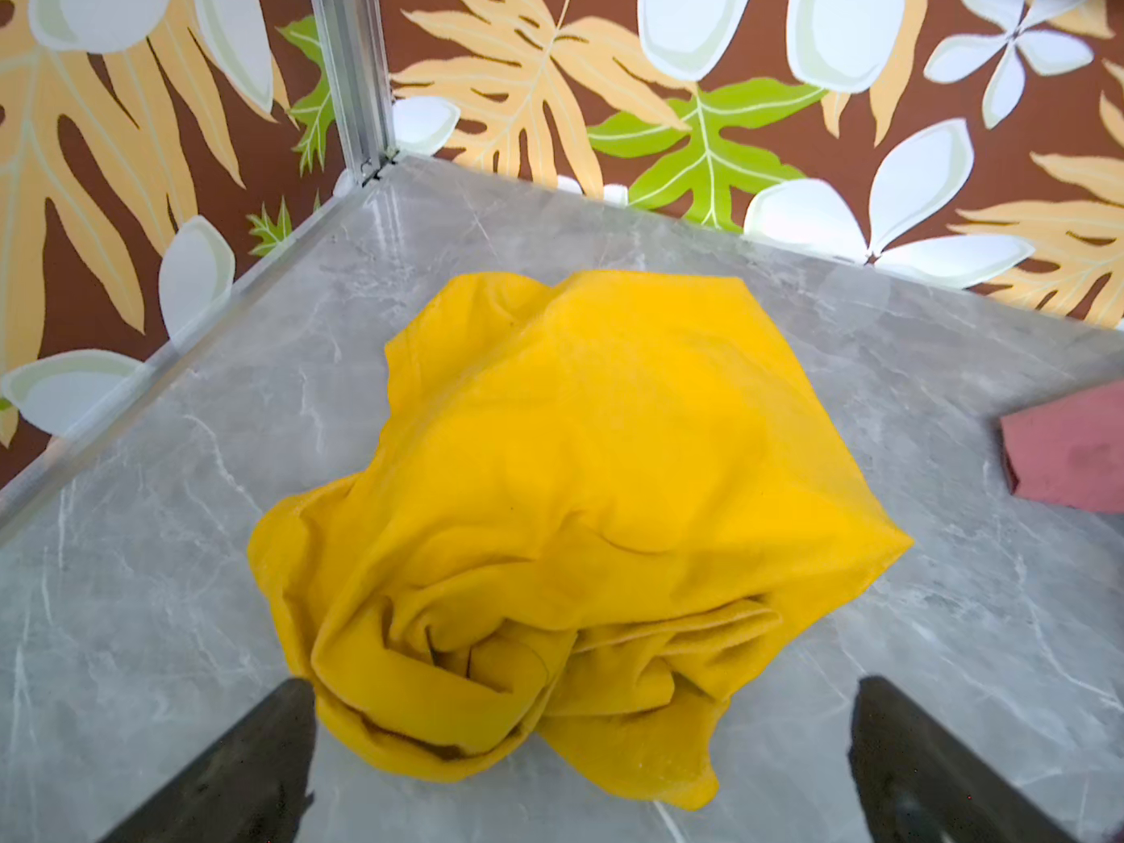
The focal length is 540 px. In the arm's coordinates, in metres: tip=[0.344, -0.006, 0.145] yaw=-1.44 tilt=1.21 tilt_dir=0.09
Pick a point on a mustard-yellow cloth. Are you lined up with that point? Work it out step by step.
Mustard-yellow cloth: pixel (609, 515)
Going straight down, the gripper lands at: (535, 835)
Gap right in the picture ≈ 0.025 m
Gap up in the picture ≈ 0.098 m
Picture right, in the arm's axes = (cos(yaw), sin(yaw)) = (cos(-1.44), sin(-1.44)) = (0.130, -0.991)
Picture up, in the arm's axes = (-sin(yaw), cos(yaw)) = (0.991, 0.130)
Move = gap right · picture right + gap up · picture up = 0.025 · (0.130, -0.991) + 0.098 · (0.991, 0.130) = (0.100, -0.012) m
Target = tip + move = (0.344, -0.006) + (0.100, -0.012) = (0.444, -0.018) m
Distance to move = √(0.100² + (-0.012)²) = 0.101 m
Lined up (within 0.02 m)? 0.101 ≥ 0.02, so no
